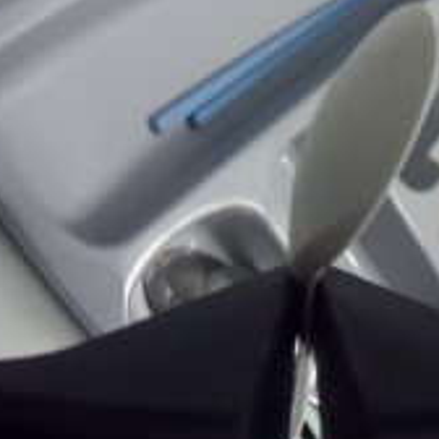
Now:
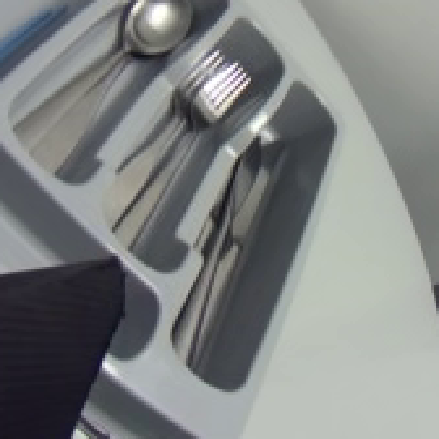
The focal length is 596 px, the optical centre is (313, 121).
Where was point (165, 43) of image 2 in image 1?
out of view
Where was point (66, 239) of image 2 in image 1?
[393, 250]
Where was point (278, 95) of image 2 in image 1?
out of view
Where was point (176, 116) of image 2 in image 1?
out of view
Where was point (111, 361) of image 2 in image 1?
hidden
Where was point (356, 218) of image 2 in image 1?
out of view
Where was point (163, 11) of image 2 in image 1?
out of view
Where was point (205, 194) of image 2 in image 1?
out of view
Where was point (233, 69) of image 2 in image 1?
out of view
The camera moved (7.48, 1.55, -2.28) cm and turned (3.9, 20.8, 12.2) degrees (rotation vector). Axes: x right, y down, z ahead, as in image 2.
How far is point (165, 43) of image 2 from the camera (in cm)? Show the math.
Same point in image 1: out of view, so can't triangulate
Depth by eye ~ 41.6 cm
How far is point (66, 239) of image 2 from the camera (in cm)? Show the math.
Same point in image 1: (393, 250)
Lens distortion: too large to triangulate
Depth by eye ~ 26.3 cm
